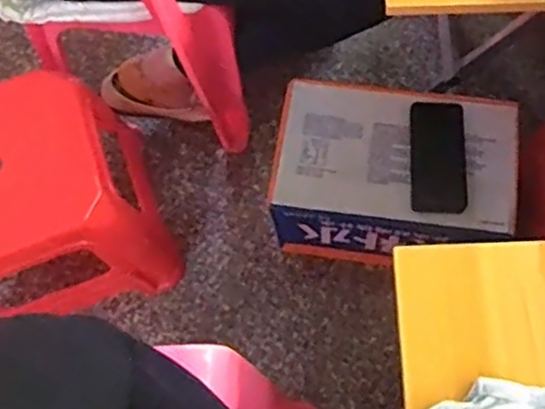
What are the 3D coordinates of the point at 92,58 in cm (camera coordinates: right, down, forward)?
(-33.3, -27.1, 123.0)

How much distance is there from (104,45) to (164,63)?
0.874ft

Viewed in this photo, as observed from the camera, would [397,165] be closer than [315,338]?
Yes

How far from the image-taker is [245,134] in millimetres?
1093

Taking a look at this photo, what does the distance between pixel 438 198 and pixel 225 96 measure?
363 mm

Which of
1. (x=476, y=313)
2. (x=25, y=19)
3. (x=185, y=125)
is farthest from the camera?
(x=185, y=125)

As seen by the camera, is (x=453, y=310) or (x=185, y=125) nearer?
(x=453, y=310)

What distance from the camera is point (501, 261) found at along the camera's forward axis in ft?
1.599

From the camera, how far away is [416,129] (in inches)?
35.36

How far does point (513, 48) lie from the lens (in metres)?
1.093

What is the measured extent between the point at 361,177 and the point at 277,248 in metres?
0.237

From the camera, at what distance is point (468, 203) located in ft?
2.817

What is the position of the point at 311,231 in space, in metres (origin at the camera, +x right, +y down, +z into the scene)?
(0.059, 0.039, 0.980)

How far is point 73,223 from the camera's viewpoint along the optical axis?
33.50 inches

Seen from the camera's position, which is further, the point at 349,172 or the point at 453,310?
the point at 349,172

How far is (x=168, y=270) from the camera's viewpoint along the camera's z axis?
42.02 inches

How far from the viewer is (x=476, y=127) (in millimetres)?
889

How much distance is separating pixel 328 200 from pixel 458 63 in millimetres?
362

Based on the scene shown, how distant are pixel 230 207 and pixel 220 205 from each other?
1.8cm

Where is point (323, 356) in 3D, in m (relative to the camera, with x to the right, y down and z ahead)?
(0.079, 0.230, 1.019)

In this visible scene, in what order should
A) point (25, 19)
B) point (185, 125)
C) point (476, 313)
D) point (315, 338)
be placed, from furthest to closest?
1. point (185, 125)
2. point (315, 338)
3. point (25, 19)
4. point (476, 313)

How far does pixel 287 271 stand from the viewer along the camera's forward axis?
1067 mm

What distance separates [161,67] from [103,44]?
26.5 cm
